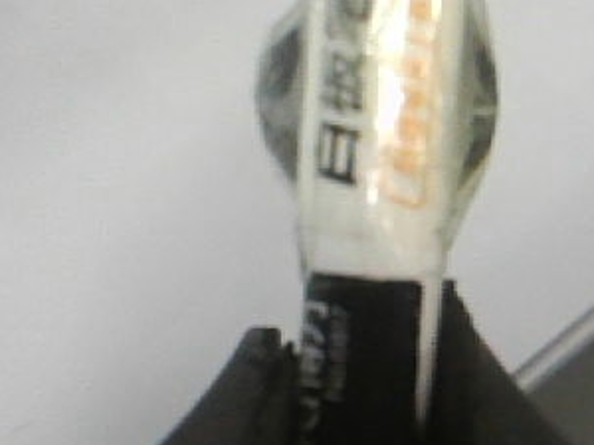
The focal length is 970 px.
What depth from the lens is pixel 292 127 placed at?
4.45 inches

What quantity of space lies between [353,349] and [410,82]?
0.096 feet

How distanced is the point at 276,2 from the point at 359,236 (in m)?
0.214

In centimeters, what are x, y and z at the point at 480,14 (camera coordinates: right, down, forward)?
(2.1, -2.3, 10.7)

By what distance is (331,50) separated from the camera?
10.5 centimetres

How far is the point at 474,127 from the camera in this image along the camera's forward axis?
0.109 metres

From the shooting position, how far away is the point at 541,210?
39.4cm

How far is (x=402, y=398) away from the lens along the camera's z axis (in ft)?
0.346

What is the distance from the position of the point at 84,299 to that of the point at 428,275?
0.829ft

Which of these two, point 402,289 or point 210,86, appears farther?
point 210,86

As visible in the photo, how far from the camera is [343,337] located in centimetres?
10.5

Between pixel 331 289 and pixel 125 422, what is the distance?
289 mm

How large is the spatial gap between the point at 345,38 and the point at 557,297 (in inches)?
13.60

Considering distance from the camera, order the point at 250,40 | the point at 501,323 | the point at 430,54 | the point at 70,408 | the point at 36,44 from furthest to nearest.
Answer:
the point at 501,323 → the point at 70,408 → the point at 250,40 → the point at 36,44 → the point at 430,54

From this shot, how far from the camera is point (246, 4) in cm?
30.3

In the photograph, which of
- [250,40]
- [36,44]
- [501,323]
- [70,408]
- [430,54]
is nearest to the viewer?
[430,54]

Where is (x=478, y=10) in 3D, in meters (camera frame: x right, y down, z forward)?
(0.020, -0.024, 0.106)

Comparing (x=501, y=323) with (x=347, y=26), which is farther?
(x=501, y=323)

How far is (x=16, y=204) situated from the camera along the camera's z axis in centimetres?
31.3

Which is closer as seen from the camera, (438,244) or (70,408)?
(438,244)

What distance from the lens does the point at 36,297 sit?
33.5 centimetres

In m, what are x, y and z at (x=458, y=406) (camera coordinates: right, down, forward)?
(0.017, 0.019, 0.103)

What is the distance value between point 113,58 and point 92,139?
0.028 metres
